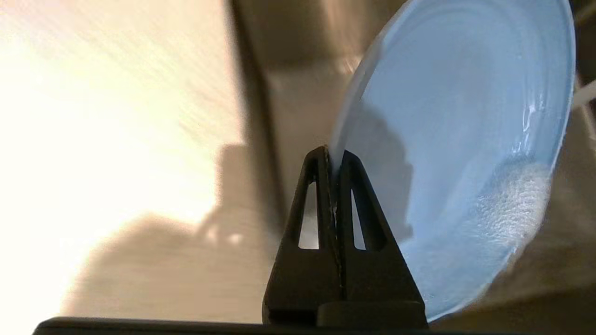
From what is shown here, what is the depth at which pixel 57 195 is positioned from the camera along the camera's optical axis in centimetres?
17.0

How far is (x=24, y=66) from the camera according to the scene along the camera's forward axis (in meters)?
0.175

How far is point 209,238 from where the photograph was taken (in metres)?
0.178

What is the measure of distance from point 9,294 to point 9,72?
0.416 feet

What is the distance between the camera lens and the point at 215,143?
0.183 m

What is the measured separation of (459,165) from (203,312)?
0.572 feet

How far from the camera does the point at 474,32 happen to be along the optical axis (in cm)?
14.8

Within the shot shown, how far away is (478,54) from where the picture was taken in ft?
0.511

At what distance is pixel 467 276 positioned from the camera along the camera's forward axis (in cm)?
18.3

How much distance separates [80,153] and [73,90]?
0.128 feet

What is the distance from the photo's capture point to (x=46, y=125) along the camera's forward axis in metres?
0.173

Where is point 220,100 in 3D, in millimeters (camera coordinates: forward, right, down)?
(186, -49, -45)

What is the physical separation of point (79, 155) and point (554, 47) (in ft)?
0.921

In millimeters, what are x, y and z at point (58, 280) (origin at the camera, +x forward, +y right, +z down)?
(167, -136, 61)

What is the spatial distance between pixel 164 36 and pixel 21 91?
0.088 meters

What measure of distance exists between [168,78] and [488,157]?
20.4 centimetres

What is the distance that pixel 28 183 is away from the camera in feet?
0.554

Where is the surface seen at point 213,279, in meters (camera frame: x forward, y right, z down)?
(0.176, -0.050, 0.063)
